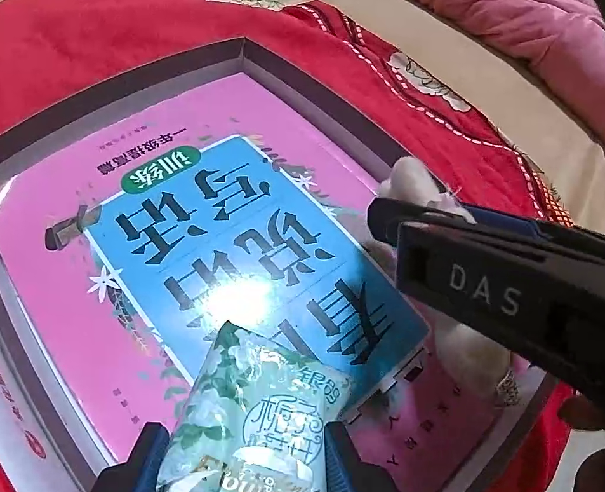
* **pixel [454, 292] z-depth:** 0.085 meters
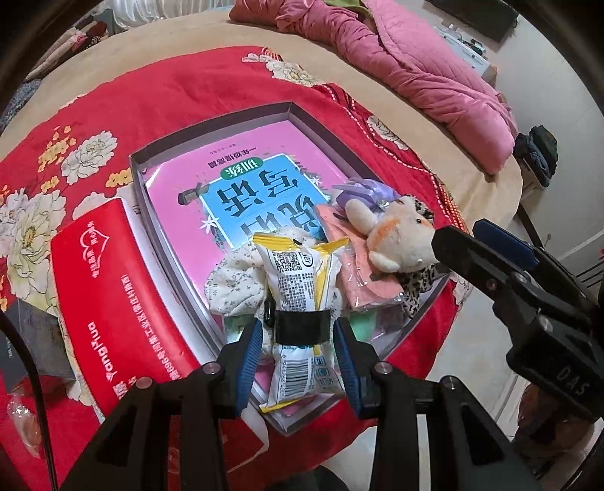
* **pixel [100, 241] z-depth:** 0.099 meters
